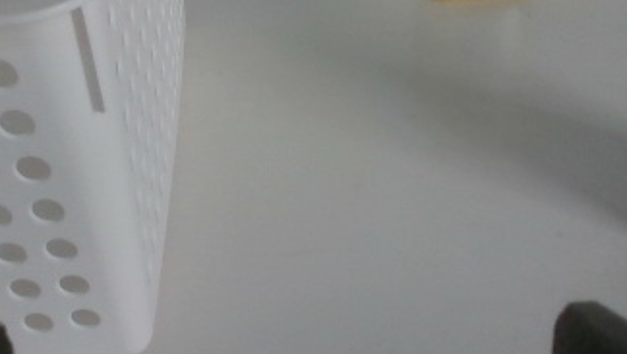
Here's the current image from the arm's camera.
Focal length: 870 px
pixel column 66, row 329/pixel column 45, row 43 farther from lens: pixel column 66, row 329
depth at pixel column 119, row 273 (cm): 26
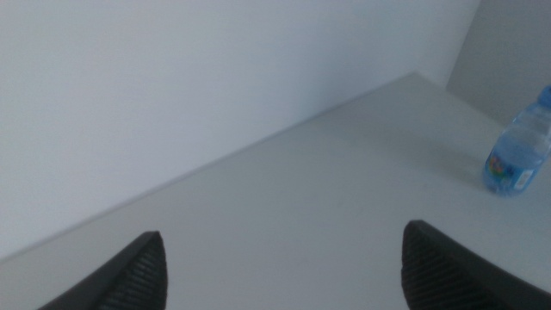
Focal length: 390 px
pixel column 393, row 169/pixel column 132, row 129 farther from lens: pixel column 393, row 169
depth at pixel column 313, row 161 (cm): 62
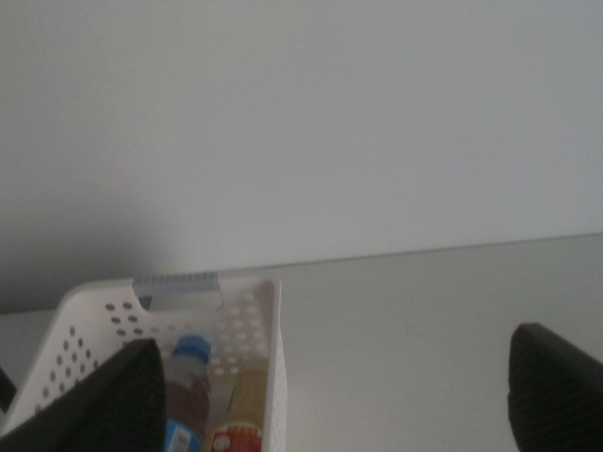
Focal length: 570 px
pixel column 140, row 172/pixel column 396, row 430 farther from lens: pixel column 140, row 172
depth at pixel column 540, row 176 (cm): 60
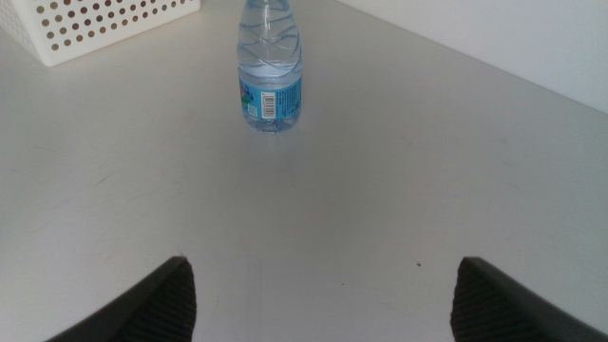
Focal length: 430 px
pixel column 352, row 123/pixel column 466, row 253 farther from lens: pixel column 352, row 123
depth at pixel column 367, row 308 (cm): 33
